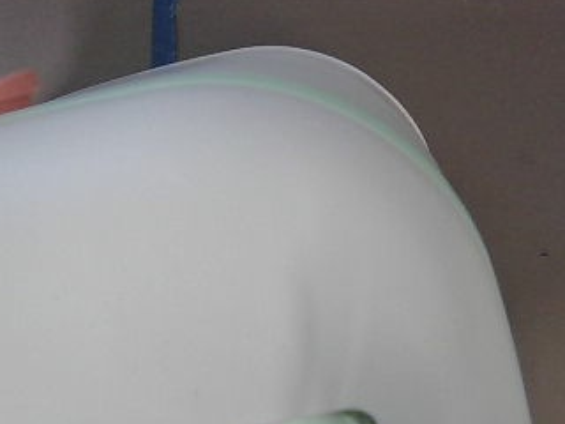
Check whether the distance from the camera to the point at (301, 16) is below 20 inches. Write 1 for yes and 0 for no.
1
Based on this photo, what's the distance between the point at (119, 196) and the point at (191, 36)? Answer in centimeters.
18.2
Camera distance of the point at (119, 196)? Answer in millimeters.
137
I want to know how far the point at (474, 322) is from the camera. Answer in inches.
5.7
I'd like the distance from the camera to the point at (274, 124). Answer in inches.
5.5
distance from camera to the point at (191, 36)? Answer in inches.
12.1
